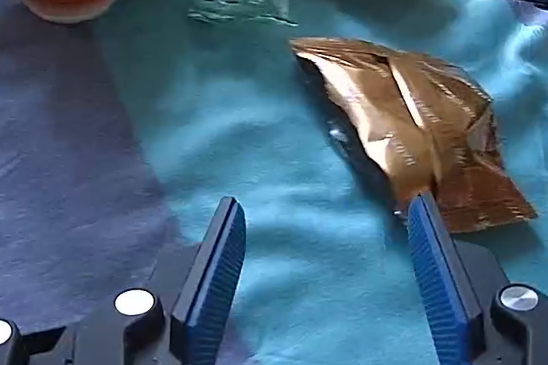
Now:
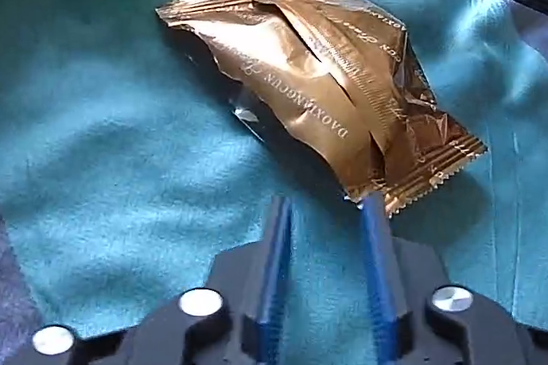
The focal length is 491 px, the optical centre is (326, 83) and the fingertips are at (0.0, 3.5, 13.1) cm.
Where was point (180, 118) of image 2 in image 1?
[302, 121]
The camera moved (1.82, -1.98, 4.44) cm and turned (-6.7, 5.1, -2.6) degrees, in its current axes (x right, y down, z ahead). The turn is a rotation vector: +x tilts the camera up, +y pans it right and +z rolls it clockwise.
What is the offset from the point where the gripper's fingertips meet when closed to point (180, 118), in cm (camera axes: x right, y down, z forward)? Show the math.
In image 1: (302, 121)
Lens distortion: small
Corrected for the turn = (302, 121) rotated by (6.7, -5.1, 2.6) degrees = (258, 61)
Shift in x = 258 − 180 = 78 px
Pixels from centre = 258 − 326 = -68 px
Depth = (focal length × move right − pixels from centre × move ahead) ÷ shift = (491 × 1.82 − (-68) × 4.44) ÷ 78 = (893.62 − (-301.92)) ÷ 78 = 1195.54 ÷ 78 = 15.3 cm
Right of the camera = (x − centre x) × depth ÷ focal length = (180 − 326) × 15.3 ÷ 491 = -4.5 cm
Down from the camera = (y − centre y) × depth ÷ focal length = (118 − 83) × 15.3 ÷ 491 = 1.1 cm
Offset = (right, down, depth) − fingertips = (-4.5, 1.1, 15.3) − (0.0, 3.5, 13.1) = (-4.5, -2.4, 2.2) cm
Between the fingers? no
